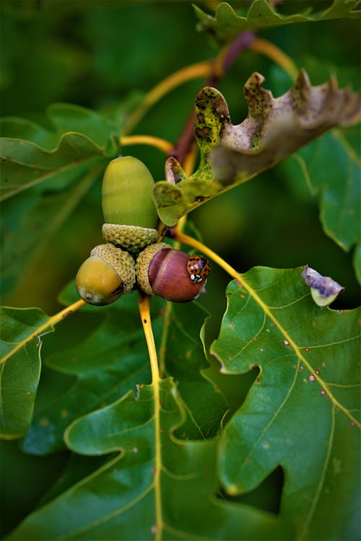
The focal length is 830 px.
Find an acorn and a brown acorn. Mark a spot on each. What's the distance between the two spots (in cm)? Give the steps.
Acorn: pixel (128, 205), depth ≈ 22.9 cm
Brown acorn: pixel (167, 274), depth ≈ 22.4 cm
Difference across the image ≈ 2.2 cm
Depth difference = 22.9 - 22.4 = 0.5 cm
Straight-line distance = sqrt(difference across the image^2 + depth difference^2) = sqrt(2.2^2 + 0.5^2) = 2.3 cm
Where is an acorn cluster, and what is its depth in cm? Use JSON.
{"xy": [136, 245], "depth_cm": 23.2}
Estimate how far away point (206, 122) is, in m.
0.221
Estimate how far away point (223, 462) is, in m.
0.208
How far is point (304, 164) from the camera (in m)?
0.304
